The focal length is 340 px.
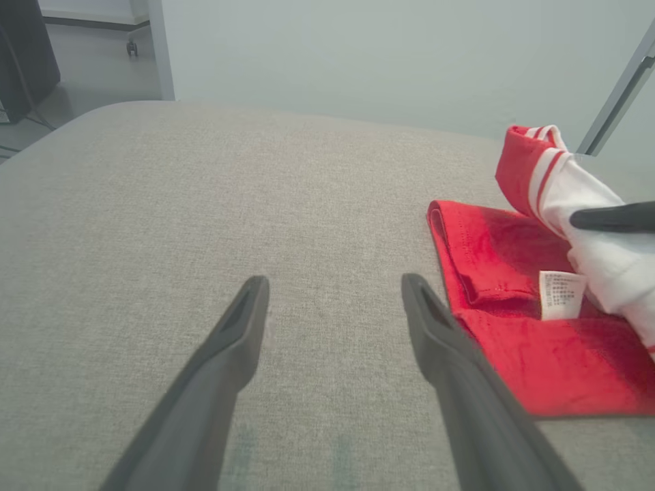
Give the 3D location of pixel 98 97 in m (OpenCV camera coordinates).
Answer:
(-1.010, -0.652, 1.469)

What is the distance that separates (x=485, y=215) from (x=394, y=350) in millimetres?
137

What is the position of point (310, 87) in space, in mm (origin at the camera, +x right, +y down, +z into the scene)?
(-34, -307, 646)

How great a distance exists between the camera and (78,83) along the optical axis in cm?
155.2

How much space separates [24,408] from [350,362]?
0.528 ft

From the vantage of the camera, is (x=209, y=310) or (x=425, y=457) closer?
(x=425, y=457)

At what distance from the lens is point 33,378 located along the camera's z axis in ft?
0.557

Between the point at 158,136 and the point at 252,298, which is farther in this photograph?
the point at 158,136

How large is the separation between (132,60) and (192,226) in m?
2.080

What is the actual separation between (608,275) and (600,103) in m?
0.700

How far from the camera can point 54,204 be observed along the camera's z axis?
26.2 cm

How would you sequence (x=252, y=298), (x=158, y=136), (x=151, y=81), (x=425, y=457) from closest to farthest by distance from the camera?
1. (x=252, y=298)
2. (x=425, y=457)
3. (x=158, y=136)
4. (x=151, y=81)

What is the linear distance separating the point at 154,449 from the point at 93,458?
0.138m

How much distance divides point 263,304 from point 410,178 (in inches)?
10.54

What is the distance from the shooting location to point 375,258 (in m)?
0.243

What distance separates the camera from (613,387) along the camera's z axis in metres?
0.182

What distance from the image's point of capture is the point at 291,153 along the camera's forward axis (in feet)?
1.145

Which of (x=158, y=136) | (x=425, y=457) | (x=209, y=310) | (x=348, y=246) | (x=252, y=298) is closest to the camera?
(x=252, y=298)

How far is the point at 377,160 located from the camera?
1.164ft

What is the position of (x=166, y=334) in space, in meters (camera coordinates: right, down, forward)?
(-0.090, 0.050, 0.191)

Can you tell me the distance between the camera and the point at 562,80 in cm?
62.2

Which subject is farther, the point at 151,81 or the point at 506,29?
the point at 151,81

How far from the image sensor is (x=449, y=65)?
0.612 meters
